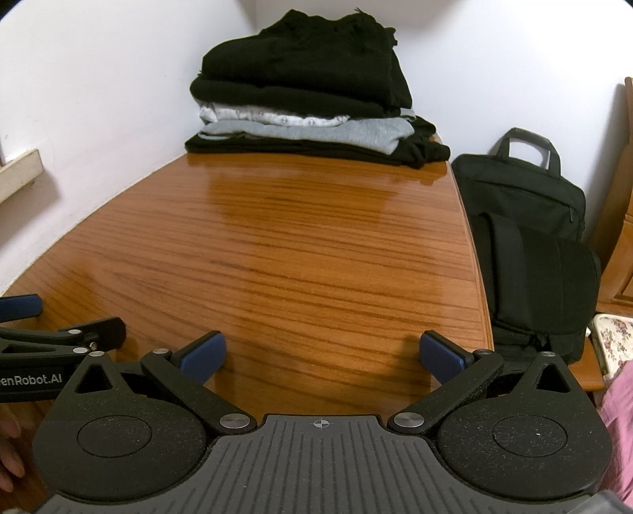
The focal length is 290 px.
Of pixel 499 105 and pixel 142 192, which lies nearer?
pixel 142 192

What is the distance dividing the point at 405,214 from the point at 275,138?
0.798 feet

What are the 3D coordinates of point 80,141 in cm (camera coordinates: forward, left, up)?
(25.1, 29.2, 14.4)

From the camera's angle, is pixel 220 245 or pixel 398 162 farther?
pixel 398 162

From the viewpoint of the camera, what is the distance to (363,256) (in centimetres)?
23.0

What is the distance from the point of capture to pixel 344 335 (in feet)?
0.57

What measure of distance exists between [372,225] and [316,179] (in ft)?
0.37

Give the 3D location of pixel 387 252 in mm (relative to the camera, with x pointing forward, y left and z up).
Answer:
(233, -54, 5)

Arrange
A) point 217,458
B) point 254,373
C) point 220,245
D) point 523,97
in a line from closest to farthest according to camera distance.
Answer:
point 217,458, point 254,373, point 220,245, point 523,97

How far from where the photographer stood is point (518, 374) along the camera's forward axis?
72mm

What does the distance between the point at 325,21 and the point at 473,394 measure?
2.090 ft

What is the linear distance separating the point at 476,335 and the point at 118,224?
1.173ft

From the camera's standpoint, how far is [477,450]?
43 mm

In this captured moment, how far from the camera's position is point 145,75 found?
318 mm

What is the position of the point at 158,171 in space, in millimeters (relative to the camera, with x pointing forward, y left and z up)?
(395, 247, 134)

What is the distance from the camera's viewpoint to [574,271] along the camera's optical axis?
1.318 feet

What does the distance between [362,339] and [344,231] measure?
11.2 cm

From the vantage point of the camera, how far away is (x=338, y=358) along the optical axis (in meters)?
0.16

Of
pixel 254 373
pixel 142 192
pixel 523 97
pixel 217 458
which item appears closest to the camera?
pixel 217 458

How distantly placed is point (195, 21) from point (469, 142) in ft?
2.04

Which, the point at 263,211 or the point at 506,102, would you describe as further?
the point at 506,102

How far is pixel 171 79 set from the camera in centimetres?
37.0

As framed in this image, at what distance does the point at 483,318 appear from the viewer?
0.17 m
